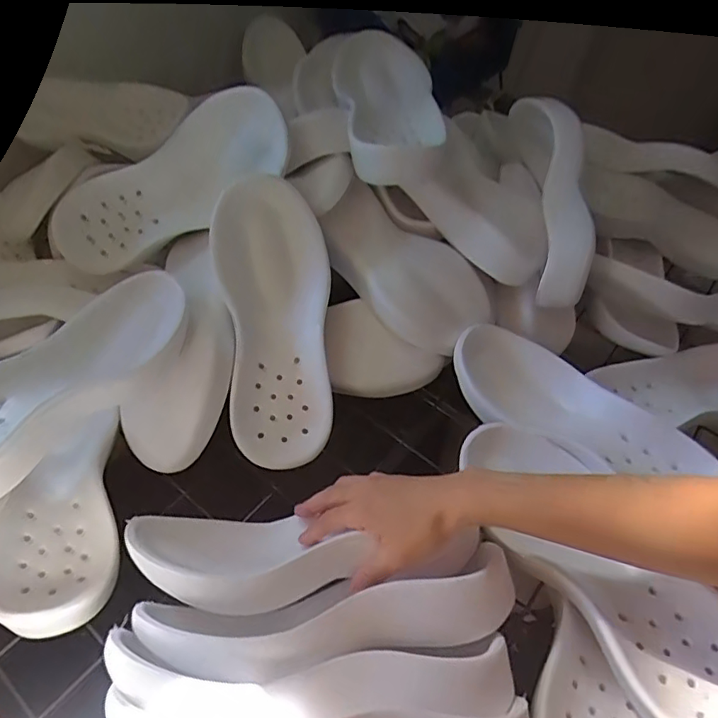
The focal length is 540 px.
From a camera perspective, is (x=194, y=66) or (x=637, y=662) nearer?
(x=637, y=662)

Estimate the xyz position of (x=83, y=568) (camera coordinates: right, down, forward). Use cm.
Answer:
(-24.0, 18.3, 46.8)

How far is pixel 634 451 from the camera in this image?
53.4cm

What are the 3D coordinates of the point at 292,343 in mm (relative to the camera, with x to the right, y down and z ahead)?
(-73, -17, 588)

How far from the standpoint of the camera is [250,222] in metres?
0.56

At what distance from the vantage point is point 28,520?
19.25 inches

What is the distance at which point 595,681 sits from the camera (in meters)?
0.43

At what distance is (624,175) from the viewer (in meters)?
0.75

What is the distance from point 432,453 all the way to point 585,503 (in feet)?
0.85

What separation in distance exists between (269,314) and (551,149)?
489mm

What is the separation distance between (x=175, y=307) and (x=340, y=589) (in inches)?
12.63

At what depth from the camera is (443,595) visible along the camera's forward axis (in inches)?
16.13

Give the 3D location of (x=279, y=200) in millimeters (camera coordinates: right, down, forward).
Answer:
(-84, -167, 563)

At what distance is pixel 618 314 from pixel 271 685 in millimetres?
591

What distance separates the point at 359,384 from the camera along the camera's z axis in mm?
650

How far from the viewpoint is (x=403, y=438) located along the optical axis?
0.63 meters

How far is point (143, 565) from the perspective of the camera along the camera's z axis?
1.395ft

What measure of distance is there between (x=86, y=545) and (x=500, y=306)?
19.65 inches

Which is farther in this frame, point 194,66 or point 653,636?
point 194,66

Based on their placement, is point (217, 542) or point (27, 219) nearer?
point (217, 542)

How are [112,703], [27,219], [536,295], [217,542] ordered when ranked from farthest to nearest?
[27,219] > [536,295] > [217,542] > [112,703]

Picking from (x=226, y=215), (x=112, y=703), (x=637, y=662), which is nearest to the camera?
(x=112, y=703)

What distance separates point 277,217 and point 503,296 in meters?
0.28
